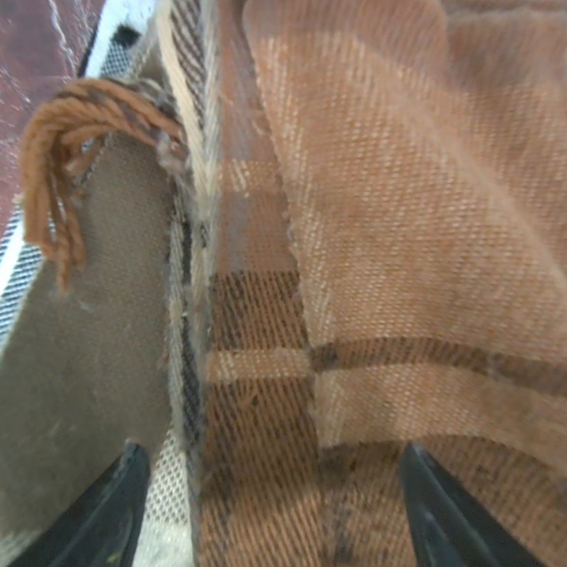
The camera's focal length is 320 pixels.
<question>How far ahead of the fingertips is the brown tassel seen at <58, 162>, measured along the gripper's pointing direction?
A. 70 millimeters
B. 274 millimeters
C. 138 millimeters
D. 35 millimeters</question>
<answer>D. 35 millimeters</answer>
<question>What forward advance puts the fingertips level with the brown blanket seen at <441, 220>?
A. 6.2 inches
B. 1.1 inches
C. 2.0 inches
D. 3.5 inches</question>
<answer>B. 1.1 inches</answer>
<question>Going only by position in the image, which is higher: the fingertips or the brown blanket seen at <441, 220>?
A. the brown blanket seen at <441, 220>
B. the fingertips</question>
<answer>A. the brown blanket seen at <441, 220></answer>
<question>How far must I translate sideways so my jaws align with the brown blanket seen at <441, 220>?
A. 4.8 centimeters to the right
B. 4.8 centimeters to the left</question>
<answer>A. 4.8 centimeters to the right</answer>
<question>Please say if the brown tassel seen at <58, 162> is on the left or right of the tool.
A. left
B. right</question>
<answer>A. left</answer>
